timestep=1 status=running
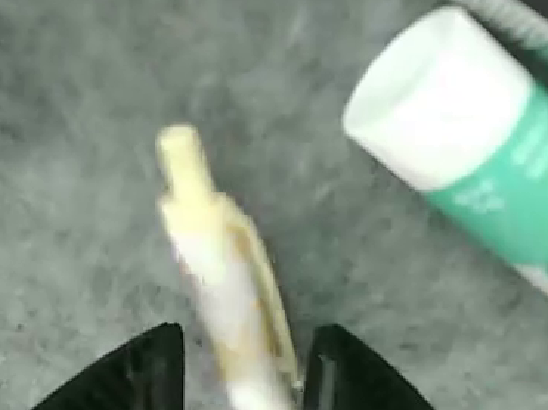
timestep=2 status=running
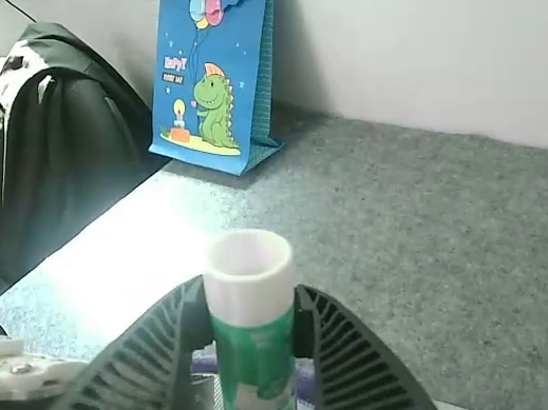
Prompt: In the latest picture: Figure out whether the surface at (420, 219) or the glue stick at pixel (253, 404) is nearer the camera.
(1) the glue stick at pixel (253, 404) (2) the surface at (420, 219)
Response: 1

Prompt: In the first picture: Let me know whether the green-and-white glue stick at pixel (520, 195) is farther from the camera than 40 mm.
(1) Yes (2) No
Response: 1

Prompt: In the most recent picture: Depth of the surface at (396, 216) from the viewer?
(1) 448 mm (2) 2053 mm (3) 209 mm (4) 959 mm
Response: 1

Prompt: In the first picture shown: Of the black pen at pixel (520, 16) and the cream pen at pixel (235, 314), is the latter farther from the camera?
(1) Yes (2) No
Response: 1

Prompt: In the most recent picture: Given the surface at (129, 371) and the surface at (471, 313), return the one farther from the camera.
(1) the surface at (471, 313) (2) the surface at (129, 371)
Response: 1

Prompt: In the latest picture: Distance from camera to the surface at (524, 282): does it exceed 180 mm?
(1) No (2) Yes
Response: 2

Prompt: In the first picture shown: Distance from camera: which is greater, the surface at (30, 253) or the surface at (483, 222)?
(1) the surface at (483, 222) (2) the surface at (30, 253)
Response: 2

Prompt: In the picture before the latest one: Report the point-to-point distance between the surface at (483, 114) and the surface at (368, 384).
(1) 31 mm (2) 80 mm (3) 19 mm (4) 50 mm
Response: 4

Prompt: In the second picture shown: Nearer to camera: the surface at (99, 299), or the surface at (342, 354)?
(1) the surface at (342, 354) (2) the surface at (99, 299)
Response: 1

